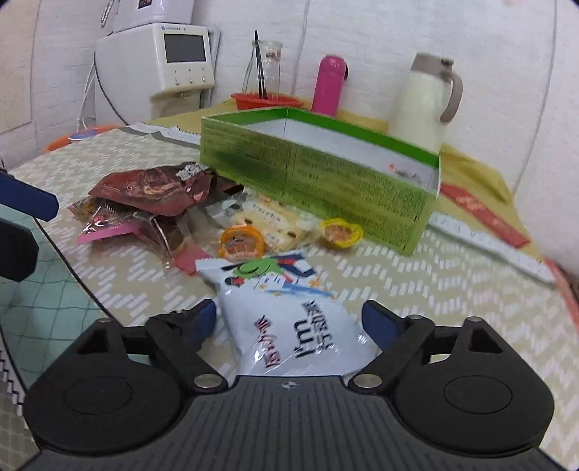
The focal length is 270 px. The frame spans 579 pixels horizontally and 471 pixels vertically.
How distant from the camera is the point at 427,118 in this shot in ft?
1.56

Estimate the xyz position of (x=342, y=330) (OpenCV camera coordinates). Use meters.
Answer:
(0.028, 0.051, 0.139)

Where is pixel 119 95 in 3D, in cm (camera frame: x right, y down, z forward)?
(-55.6, -45.8, 67.4)

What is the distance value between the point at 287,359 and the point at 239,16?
0.91 m

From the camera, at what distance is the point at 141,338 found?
76mm

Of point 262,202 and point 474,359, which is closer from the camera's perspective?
point 474,359

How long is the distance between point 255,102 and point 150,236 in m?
0.49

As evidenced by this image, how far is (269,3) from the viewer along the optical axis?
58.0 centimetres

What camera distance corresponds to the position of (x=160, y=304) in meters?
0.16

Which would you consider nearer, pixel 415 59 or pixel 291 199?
pixel 291 199

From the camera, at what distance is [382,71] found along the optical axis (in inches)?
22.26

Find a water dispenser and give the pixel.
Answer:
[172, 64]

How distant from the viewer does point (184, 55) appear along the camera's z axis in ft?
2.05

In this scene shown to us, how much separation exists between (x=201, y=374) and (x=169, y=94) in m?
0.80

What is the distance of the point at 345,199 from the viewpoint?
252 millimetres

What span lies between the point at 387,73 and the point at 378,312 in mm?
660

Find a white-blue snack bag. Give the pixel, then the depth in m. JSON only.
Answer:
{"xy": [288, 323], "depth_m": 0.135}

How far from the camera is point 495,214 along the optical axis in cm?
40.5

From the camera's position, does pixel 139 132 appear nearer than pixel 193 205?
No
